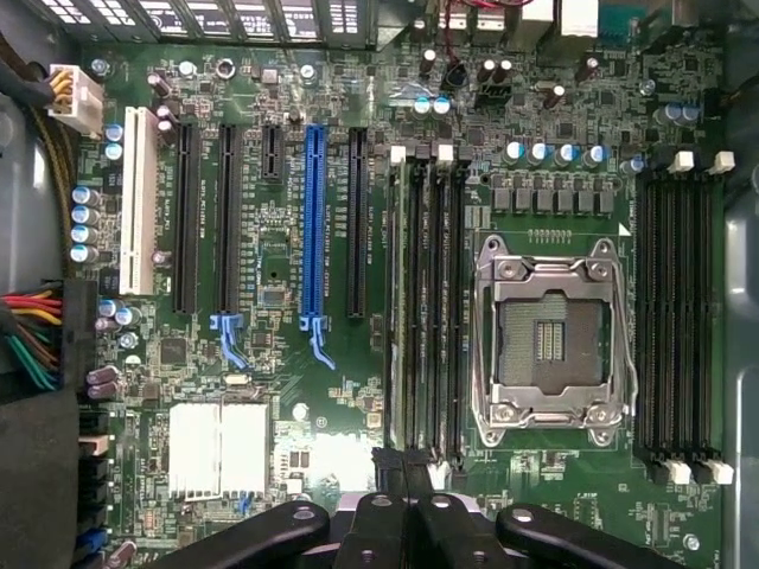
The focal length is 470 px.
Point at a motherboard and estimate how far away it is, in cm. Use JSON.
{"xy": [428, 245], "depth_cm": 22.9}
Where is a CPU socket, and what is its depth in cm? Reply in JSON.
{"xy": [552, 358], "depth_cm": 22.9}
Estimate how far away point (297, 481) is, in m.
0.23
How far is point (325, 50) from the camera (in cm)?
23.1
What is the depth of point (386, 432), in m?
0.23
